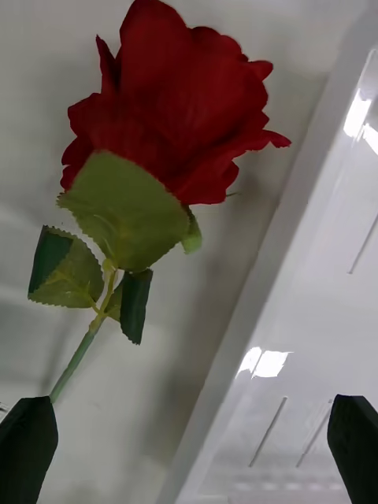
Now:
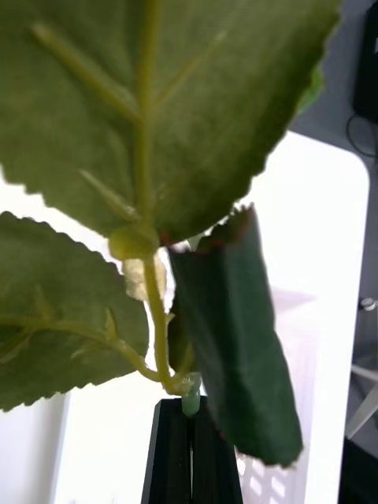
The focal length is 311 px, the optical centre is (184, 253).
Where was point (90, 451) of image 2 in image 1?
[242, 395]
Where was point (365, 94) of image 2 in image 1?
out of view
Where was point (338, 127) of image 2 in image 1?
out of view
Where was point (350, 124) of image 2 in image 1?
out of view
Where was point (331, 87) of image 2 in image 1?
out of view
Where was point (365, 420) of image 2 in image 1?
out of view
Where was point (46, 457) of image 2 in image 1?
[172, 388]
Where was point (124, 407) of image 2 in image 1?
[309, 341]
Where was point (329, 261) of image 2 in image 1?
out of view
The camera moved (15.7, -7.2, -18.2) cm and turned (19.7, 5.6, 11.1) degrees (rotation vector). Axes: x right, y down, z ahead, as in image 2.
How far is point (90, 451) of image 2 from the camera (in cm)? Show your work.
Same point in image 1: (242, 395)
Lens distortion: small
Without the rotation = (242, 395) rotated by (-19.7, -5.6, -11.1) degrees = (266, 534)
Shift in x = 266 − 90 = 176 px
Pixels from centre = 266 − 184 = 82 px
Depth = (focal length × move right − pixels from centre × move ahead) ÷ shift = (311 × 15.7 − 82 × (-18.2)) ÷ 176 = (4882.7 − (-1492.4)) ÷ 176 = 6375.1 ÷ 176 = 36.2 cm
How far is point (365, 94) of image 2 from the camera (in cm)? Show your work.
Same point in image 1: out of view, so can't triangulate
Estimated depth ≈ 145.1 cm
